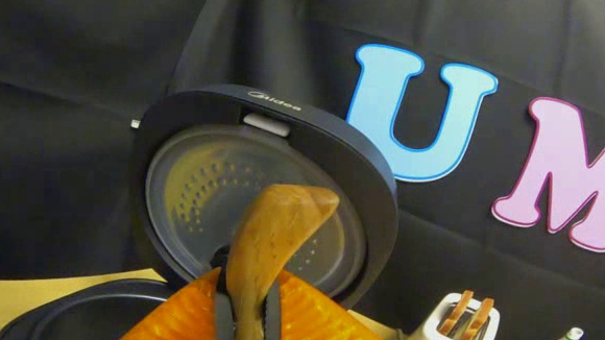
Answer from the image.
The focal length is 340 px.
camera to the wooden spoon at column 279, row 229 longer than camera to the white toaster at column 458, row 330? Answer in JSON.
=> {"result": false}
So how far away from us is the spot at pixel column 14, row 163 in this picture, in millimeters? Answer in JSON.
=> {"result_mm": 689}
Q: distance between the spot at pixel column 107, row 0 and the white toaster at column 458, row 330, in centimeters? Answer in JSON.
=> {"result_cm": 114.3}
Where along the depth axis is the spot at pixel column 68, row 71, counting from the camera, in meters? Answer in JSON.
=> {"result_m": 0.700}
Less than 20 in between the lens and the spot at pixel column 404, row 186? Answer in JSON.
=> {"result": false}
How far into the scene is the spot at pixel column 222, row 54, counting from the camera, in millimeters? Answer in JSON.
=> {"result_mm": 787}
